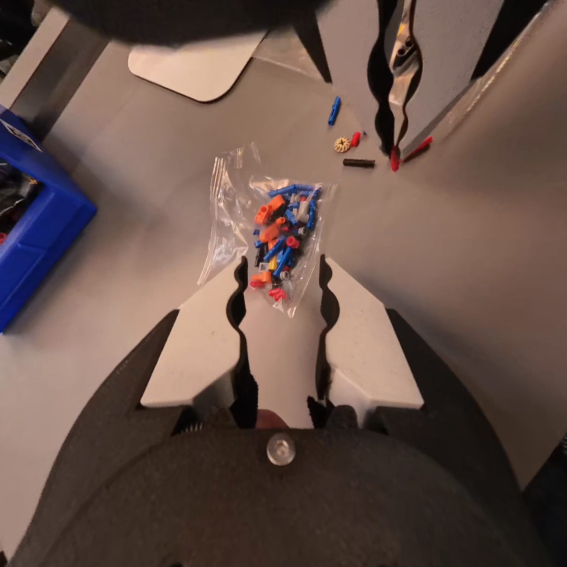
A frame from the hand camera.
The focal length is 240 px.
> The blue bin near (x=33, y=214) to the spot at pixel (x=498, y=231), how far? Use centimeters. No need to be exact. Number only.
37
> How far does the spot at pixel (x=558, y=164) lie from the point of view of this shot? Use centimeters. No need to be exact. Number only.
15
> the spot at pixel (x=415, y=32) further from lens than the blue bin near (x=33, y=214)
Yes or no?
No.
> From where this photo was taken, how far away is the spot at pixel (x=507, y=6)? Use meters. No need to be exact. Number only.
0.07
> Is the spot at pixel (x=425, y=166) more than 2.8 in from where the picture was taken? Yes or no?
Yes.
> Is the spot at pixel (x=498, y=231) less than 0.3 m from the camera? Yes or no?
Yes.
